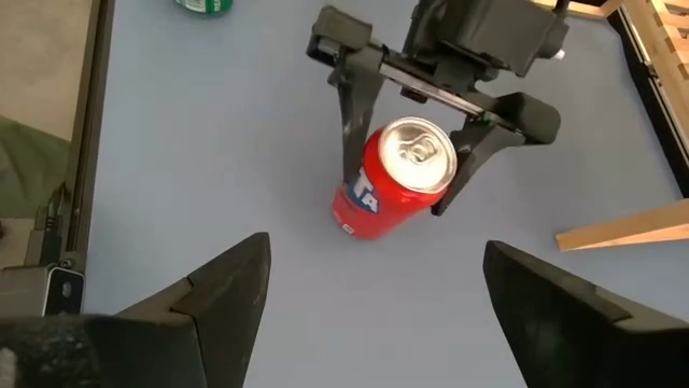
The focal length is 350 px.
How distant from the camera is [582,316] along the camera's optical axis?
67mm

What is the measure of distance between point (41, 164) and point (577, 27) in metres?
0.733

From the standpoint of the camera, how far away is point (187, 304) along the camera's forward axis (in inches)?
2.49

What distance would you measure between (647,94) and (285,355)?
0.646 m

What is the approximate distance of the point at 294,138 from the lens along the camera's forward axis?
0.347 m

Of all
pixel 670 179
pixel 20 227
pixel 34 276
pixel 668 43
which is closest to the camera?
pixel 34 276

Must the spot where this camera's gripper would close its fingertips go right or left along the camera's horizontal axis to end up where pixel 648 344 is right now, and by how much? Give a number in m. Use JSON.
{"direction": "right", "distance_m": 0.037}

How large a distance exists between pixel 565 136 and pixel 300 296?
0.410 metres

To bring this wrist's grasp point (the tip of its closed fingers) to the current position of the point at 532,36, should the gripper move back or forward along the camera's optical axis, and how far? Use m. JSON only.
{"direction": "forward", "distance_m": 0.090}

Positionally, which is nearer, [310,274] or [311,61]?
[310,274]

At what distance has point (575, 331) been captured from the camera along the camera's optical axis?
69 millimetres

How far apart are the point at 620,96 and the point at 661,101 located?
0.059 metres

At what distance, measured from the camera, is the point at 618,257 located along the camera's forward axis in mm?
421

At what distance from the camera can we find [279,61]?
1.217 ft

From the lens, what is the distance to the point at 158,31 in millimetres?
340

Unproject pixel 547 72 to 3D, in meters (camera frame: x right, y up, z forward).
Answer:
(0.290, 0.178, 0.503)

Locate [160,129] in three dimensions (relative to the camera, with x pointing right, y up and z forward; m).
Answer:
(-0.167, 0.059, 0.311)

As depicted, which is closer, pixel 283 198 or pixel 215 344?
pixel 215 344

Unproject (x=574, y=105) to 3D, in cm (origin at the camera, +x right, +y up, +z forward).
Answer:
(32.5, 13.0, 49.6)

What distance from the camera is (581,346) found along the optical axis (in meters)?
0.068

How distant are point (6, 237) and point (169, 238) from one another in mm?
105

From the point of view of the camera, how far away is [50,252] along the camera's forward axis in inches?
9.45

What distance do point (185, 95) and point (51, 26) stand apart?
129 millimetres

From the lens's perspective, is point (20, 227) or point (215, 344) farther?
point (20, 227)

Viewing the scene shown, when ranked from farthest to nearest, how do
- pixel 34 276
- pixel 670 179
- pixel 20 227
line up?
pixel 670 179 → pixel 20 227 → pixel 34 276

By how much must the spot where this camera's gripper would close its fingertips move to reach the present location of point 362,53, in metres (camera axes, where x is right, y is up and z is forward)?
(-0.001, 0.111, 0.119)

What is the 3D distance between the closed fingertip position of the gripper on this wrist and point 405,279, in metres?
0.234
